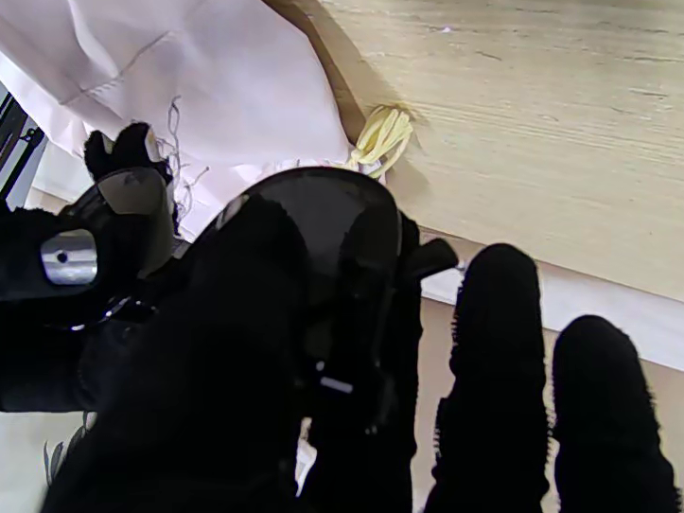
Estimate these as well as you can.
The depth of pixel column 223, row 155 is 12.8in.
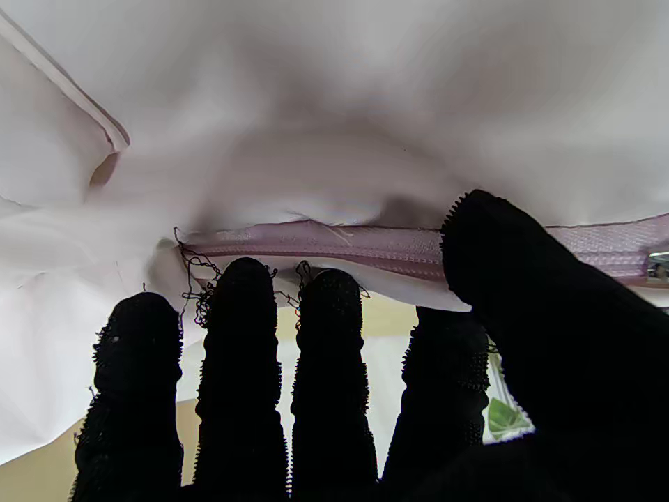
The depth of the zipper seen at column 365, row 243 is 4.6in.
